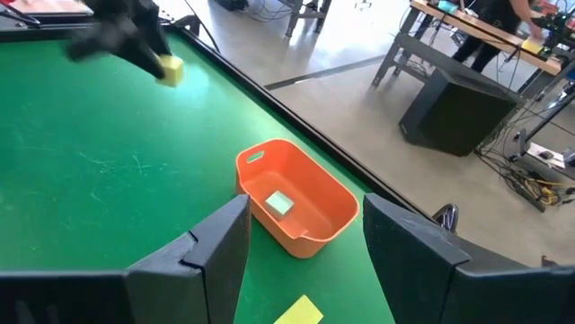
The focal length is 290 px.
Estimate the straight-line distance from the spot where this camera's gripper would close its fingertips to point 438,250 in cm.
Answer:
5.0

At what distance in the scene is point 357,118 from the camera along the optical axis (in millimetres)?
2531

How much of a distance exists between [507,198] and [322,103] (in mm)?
1681

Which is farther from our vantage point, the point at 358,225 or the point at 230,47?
the point at 230,47

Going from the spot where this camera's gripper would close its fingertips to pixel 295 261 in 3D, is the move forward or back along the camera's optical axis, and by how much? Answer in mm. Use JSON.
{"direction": "forward", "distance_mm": 247}

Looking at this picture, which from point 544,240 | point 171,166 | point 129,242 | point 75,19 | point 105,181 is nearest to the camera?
point 129,242

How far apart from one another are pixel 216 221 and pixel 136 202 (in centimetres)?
31.1

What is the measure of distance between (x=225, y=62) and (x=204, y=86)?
0.095m

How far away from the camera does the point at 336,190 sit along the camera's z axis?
395mm

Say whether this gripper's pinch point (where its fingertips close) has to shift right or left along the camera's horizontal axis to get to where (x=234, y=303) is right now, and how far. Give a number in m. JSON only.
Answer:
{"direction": "left", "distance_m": 0.026}

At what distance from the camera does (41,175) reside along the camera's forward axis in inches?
13.26

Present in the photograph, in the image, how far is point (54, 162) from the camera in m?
0.353

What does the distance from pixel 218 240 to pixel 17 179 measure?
0.379 metres

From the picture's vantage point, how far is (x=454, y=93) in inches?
86.63

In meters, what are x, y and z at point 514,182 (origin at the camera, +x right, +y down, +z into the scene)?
(2.008, 0.188, 2.565)

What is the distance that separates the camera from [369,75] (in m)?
3.301

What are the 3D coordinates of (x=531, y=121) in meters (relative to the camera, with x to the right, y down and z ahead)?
(2.798, -0.453, 3.325)

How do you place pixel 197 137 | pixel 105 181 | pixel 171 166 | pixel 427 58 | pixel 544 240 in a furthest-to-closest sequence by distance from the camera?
pixel 427 58
pixel 544 240
pixel 197 137
pixel 171 166
pixel 105 181

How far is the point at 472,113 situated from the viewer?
7.643ft

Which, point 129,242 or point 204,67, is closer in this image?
point 129,242

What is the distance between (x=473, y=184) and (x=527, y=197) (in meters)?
0.560

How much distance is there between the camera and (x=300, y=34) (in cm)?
355.2

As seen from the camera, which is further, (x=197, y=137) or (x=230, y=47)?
(x=230, y=47)

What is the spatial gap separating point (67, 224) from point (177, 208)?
110mm

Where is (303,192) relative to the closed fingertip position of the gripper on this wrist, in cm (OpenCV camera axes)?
(1.4, 2.7, 31.7)

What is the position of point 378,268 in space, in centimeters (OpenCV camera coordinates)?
(2.9, 3.4, 9.3)

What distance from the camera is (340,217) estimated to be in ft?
1.287
